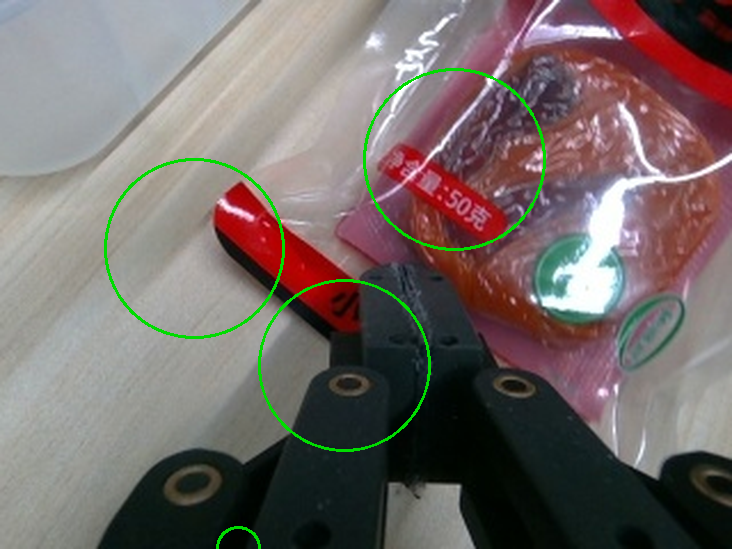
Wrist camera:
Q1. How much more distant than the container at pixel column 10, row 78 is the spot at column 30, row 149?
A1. About 2.0 centimetres

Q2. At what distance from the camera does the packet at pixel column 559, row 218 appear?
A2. About 8.5 centimetres

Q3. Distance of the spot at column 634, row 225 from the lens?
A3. About 8.4 centimetres

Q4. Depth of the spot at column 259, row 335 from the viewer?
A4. About 11.0 centimetres

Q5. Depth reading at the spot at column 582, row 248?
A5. About 8.5 centimetres

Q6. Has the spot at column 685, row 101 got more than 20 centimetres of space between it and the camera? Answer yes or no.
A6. No

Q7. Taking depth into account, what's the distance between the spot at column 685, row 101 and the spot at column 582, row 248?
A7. About 5.0 centimetres

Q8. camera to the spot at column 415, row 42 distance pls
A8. About 14.4 centimetres

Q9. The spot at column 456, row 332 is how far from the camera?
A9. About 7.5 centimetres

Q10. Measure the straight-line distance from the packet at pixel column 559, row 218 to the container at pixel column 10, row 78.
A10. About 9.4 centimetres

